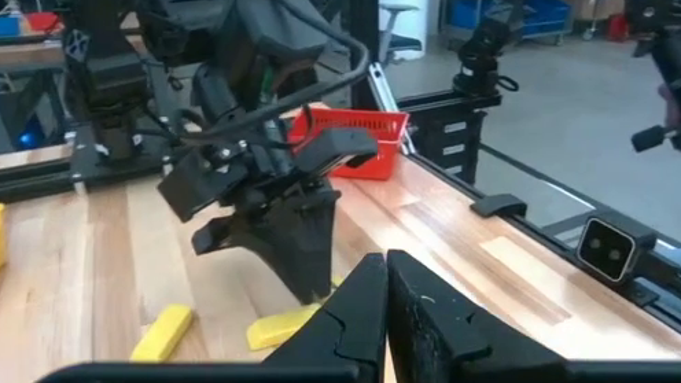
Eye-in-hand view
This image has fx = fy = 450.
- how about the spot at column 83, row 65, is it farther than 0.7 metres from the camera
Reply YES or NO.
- NO.
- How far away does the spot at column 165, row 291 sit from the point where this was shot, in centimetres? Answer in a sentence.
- The estimated depth of the spot at column 165, row 291 from the camera is 39.1 centimetres.
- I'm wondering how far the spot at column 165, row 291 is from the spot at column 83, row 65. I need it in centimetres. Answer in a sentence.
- The distance from the spot at column 83, row 65 to the spot at column 165, row 291 is 28.7 centimetres.
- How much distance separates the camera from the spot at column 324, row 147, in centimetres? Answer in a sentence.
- The spot at column 324, row 147 sits 29.1 centimetres from the camera.
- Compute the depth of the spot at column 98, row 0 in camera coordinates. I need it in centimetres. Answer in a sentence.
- The camera sees the spot at column 98, row 0 at a depth of 48.0 centimetres.
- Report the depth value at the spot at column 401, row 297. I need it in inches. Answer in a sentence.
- The distance between the lens and the spot at column 401, row 297 is 3.4 inches.
